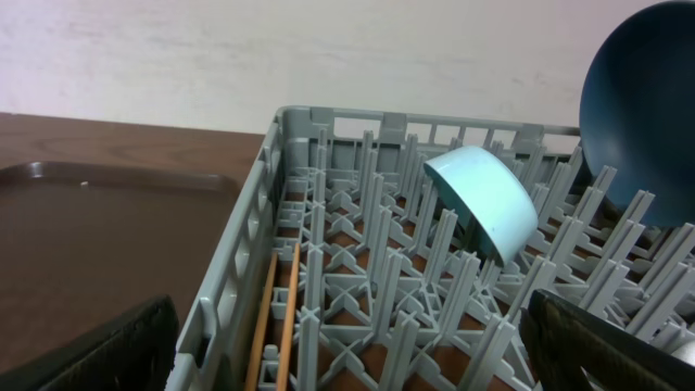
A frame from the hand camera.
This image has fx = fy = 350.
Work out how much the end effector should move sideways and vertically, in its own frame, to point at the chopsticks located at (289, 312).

Left: 4.3 cm; down: 12.6 cm

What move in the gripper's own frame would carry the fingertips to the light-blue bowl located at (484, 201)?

Right: 10.8 cm; down: 4.7 cm; forward: 17.5 cm

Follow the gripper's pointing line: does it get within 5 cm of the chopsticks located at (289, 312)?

No

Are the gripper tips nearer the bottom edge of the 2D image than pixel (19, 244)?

Yes

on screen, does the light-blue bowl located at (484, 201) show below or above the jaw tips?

Above

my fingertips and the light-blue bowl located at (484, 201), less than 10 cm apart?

No

